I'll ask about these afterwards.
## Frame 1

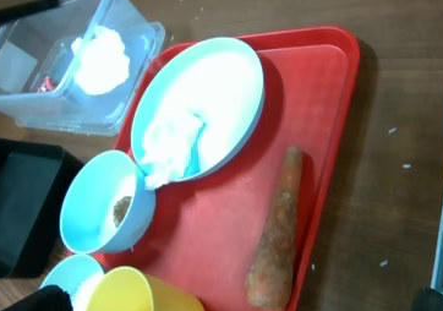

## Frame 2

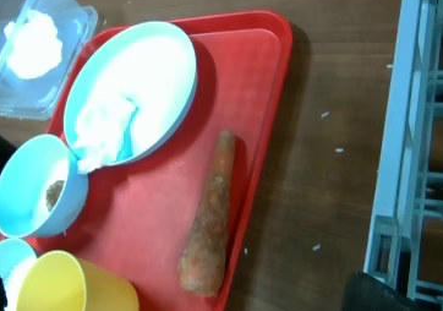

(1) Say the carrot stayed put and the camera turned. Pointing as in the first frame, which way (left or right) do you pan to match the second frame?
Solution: Right.
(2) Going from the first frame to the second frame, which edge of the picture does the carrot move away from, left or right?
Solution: Right.
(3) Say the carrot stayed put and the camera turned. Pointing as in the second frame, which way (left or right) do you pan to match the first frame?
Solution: Left.
